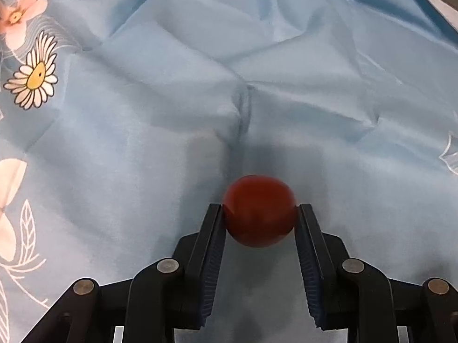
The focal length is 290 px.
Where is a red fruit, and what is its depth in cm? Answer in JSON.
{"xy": [260, 210], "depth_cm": 10.7}
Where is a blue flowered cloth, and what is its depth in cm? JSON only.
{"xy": [234, 32], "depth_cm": 25.9}
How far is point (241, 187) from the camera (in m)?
0.113
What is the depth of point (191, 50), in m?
0.196
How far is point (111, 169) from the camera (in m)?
0.161
